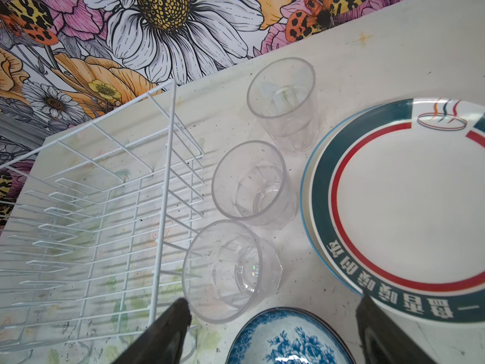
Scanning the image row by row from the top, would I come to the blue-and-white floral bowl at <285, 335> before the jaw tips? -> No
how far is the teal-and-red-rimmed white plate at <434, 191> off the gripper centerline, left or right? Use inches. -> 6.4 in right
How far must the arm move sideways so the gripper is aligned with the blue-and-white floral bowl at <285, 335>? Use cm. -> 1.4 cm right
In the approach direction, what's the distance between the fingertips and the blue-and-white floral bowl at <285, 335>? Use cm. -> Around 5.6 cm
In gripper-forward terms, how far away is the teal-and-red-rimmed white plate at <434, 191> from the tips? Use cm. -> Around 11.7 cm
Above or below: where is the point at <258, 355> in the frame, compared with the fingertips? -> Below
